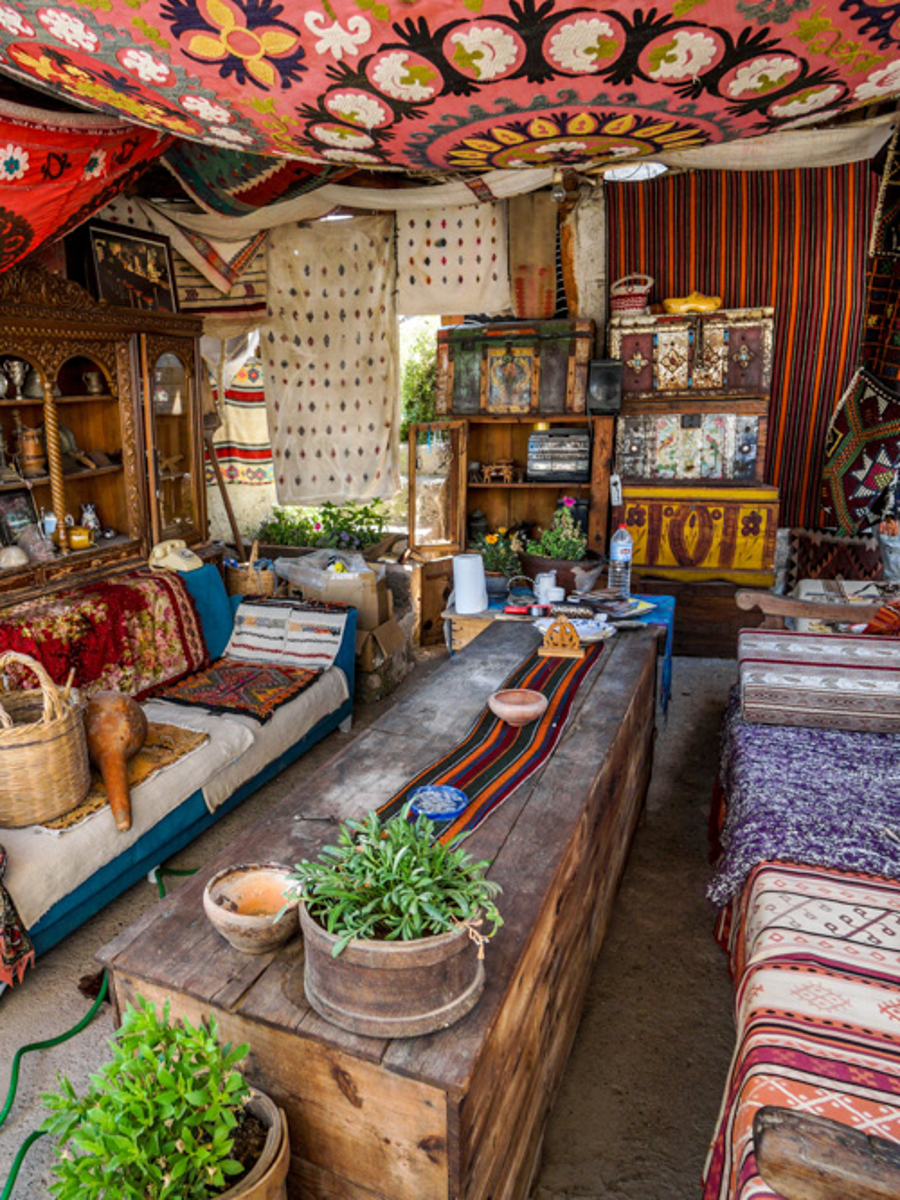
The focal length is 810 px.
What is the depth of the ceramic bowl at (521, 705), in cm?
249.6
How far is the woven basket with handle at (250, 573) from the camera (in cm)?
454.7
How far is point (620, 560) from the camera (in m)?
4.230
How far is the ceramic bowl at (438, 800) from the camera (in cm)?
202.3
